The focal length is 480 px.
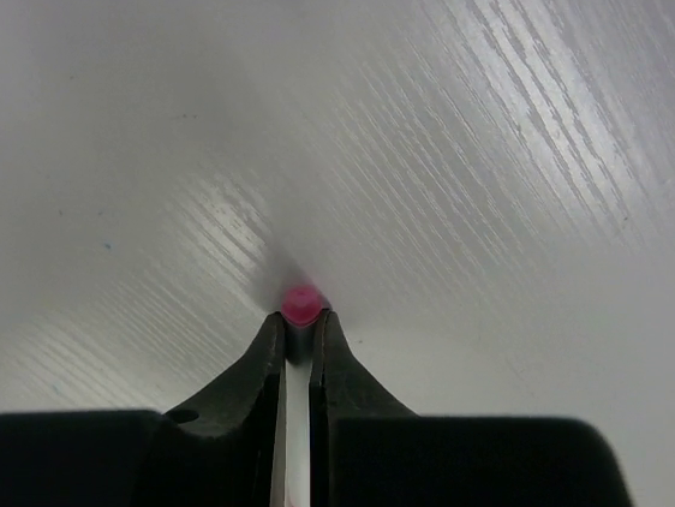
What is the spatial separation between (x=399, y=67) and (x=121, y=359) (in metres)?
0.13

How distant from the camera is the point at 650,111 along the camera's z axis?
0.392 feet

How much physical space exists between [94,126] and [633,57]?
0.14 m

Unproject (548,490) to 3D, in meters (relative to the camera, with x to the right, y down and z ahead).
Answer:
(0.013, 0.015, 0.030)

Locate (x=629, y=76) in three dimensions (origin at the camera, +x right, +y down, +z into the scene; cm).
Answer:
(7.0, -4.3, 11.6)

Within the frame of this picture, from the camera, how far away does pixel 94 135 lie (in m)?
0.13

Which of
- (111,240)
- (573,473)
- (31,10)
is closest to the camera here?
(573,473)

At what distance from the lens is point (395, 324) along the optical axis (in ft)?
0.49

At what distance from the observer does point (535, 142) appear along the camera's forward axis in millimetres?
124

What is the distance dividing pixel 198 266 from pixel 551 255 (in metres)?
0.10

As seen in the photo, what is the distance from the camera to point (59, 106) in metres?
0.12

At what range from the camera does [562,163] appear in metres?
0.13

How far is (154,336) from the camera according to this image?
15.6cm

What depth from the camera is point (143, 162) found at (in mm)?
129

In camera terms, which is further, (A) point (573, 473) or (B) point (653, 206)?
(B) point (653, 206)

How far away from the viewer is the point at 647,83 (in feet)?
0.38

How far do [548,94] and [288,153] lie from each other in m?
0.07

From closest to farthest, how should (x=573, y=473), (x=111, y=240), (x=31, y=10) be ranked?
(x=573, y=473)
(x=31, y=10)
(x=111, y=240)

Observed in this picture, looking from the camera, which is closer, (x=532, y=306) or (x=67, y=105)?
(x=67, y=105)

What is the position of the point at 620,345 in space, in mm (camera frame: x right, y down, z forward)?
(89, 29, 151)

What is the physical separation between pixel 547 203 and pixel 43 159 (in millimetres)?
140

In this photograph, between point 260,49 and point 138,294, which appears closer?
point 260,49

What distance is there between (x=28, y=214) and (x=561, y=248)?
156 millimetres
